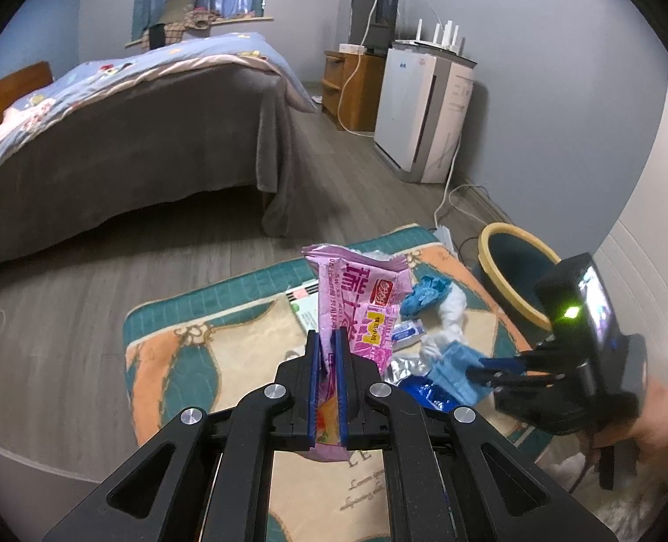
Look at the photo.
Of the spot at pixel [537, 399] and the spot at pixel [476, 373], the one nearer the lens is the spot at pixel [537, 399].
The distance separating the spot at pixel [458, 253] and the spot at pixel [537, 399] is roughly 73.2 cm.
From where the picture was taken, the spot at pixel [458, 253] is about 80.6 cm away.
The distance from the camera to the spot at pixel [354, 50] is 114.4 cm.
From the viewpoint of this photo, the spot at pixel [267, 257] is 71.6 cm away.
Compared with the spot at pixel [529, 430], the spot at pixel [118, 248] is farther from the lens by 44.2 cm.
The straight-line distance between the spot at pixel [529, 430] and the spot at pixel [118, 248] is 107.4 cm.
